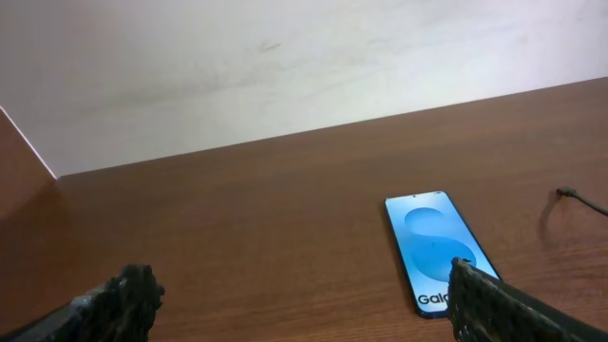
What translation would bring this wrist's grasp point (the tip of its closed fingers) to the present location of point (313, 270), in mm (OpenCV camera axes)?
(10, 69, 224)

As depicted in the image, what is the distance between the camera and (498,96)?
0.60m

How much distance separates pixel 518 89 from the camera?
1.956 ft

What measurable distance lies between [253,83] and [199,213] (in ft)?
0.89

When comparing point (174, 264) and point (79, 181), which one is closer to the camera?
point (174, 264)

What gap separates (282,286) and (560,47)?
64.9 centimetres

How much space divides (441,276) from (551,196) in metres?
0.18

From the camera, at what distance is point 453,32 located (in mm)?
544

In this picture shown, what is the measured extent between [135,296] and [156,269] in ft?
1.05

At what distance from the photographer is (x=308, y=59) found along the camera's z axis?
564mm

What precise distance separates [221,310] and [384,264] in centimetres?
16.5

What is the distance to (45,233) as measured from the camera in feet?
1.59

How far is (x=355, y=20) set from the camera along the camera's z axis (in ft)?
1.75

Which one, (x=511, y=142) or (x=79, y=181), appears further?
(x=79, y=181)

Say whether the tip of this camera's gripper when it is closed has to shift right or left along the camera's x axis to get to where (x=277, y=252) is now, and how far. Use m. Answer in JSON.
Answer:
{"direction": "left", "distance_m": 0.030}

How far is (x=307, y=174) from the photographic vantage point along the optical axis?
486 millimetres

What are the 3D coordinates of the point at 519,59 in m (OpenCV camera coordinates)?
(0.399, -0.209, 0.568)

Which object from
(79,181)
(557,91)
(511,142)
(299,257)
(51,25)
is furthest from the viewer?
(79,181)

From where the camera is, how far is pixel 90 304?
67 mm

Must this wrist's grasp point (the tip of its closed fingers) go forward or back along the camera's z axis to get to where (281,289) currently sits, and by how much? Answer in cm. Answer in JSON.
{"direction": "forward", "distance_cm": 21.0}

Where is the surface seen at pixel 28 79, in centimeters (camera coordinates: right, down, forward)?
(-52.3, -17.4, 57.7)

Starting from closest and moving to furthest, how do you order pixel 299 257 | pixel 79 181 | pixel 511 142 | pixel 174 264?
pixel 299 257 < pixel 174 264 < pixel 511 142 < pixel 79 181

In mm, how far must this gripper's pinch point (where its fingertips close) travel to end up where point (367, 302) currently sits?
207

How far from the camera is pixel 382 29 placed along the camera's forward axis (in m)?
0.54

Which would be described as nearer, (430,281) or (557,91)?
(430,281)

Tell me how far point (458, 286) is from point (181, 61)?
0.59 meters

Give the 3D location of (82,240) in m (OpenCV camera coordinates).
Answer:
(-0.325, 0.101, 0.446)
